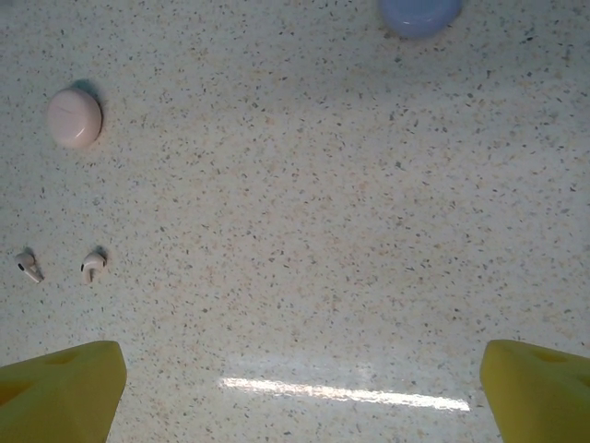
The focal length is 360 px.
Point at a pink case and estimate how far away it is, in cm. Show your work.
Location: (73, 117)
Opposite edges: (74, 88), (74, 148)
Apparent span = 148 − 88 = 60 px
Actual span ≈ 4.9 cm
Depth = focal length × actual span ÷ apparent span = 360 × 4.9 ÷ 60 = 29.4 cm
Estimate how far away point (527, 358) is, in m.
0.077
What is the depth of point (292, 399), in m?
0.265
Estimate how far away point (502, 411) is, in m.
0.085
